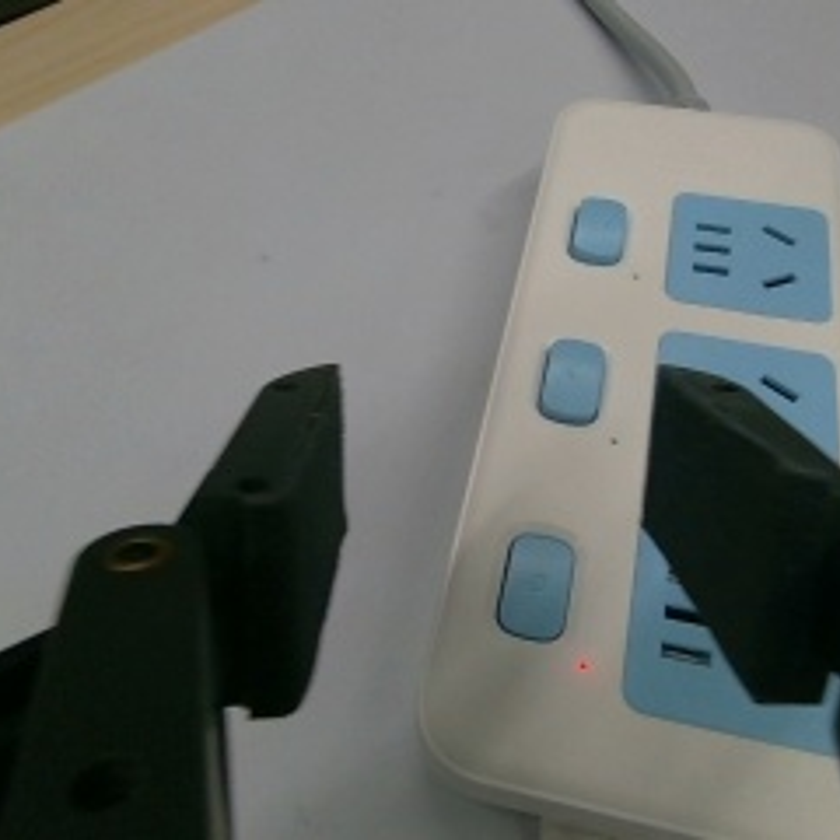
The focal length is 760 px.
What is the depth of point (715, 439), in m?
0.09
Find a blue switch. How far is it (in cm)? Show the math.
Location: (540, 558)
Edge pixels: (527, 639), (545, 535)
Apparent size = sqrt((545 - 527)**2 + (639 - 535)**2) = 106 px
Actual size ~ 1.8 cm
Distance from the camera = focal length * actual size / apparent size = 760 * 1.8 / 106 = 12.9 cm
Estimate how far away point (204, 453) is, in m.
0.18
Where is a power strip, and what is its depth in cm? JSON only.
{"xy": [589, 722], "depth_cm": 11.8}
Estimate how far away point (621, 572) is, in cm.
13.1
